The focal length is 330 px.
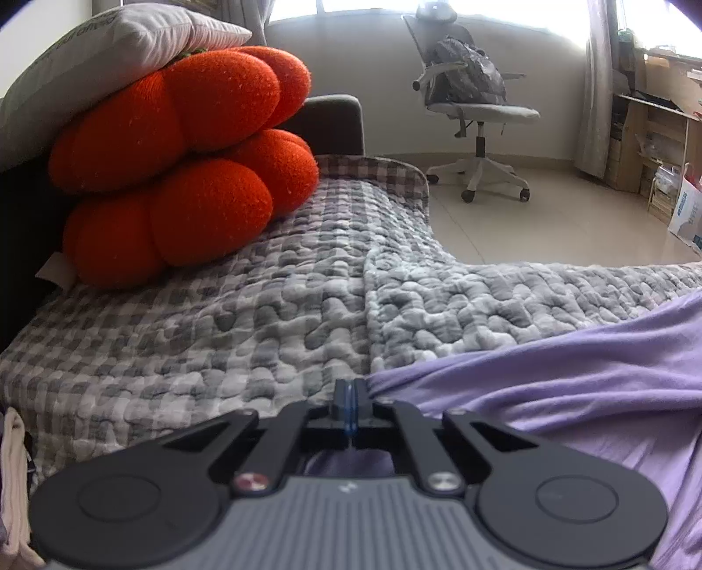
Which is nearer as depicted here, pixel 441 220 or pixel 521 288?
pixel 521 288

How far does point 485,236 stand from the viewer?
115.9 cm

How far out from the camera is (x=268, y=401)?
177 millimetres

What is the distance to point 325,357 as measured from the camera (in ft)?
0.66

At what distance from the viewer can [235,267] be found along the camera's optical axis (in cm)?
30.8

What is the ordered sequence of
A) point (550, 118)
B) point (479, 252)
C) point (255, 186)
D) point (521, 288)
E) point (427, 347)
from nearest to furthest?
point (427, 347), point (521, 288), point (255, 186), point (479, 252), point (550, 118)

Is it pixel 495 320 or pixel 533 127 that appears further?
pixel 533 127

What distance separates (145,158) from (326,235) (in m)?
0.21

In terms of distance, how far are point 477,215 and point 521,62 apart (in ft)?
4.58

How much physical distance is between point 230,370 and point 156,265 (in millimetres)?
170

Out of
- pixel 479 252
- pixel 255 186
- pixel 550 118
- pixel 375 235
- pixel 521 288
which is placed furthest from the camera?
pixel 550 118

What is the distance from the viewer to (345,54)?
1535 millimetres

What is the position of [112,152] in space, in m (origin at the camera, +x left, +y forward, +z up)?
(0.226, 0.228, 0.151)

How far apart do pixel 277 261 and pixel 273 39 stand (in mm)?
1990

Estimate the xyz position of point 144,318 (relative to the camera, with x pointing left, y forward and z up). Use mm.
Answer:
(184, 257, -7)

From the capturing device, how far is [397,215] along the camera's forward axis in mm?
466

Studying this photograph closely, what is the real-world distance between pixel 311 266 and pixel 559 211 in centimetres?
156.0

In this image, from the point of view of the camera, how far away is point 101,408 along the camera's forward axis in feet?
0.53

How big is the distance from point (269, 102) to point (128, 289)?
0.820ft

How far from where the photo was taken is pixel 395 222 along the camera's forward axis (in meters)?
0.42

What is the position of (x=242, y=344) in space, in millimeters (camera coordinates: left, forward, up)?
(73, 218, -24)

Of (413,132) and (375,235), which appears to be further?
(413,132)

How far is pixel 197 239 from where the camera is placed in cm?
28.5
